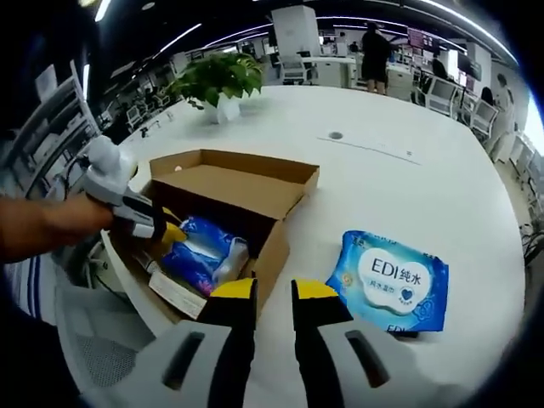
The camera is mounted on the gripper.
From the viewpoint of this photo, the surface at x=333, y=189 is 33 cm away.
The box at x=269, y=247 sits 18 cm from the camera.
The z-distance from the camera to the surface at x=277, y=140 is 48 cm.
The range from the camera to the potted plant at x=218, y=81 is 50 cm.
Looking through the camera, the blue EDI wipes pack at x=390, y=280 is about 16 cm away.
